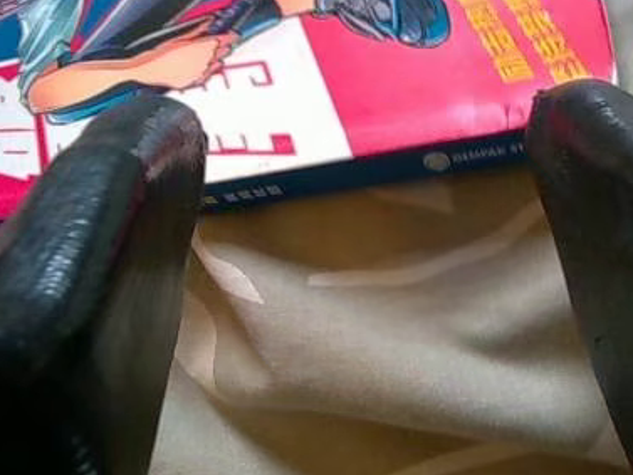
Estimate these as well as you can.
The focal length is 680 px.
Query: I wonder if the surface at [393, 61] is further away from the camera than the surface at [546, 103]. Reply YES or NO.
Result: YES.
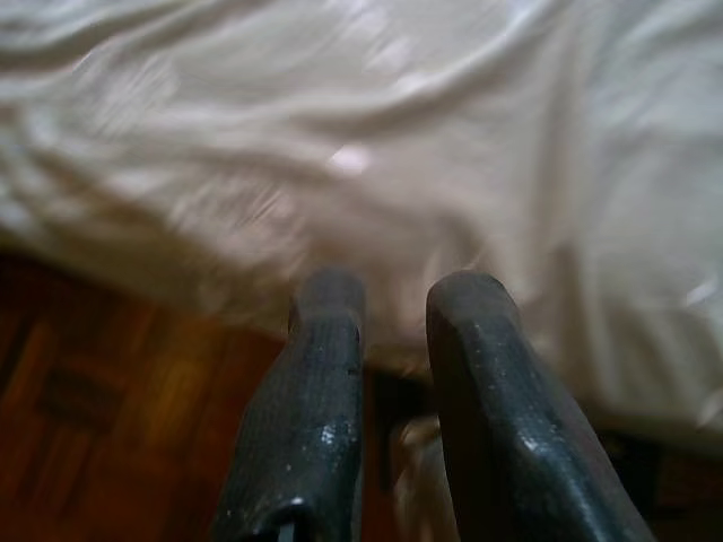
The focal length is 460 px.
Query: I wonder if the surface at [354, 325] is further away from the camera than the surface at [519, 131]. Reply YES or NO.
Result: NO.
